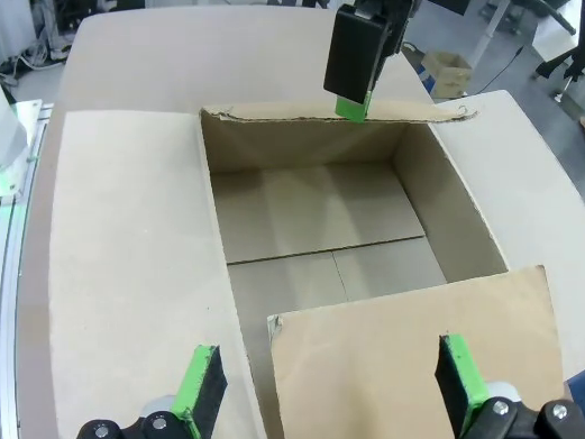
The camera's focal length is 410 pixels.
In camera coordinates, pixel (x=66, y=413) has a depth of 197 millimeters.
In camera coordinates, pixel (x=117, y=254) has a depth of 272 millimeters.
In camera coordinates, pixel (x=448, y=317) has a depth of 262 millimeters.
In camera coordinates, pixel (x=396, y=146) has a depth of 499 millimeters.
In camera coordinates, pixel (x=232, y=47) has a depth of 629 millimeters.
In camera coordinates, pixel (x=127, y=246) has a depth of 279 millimeters.
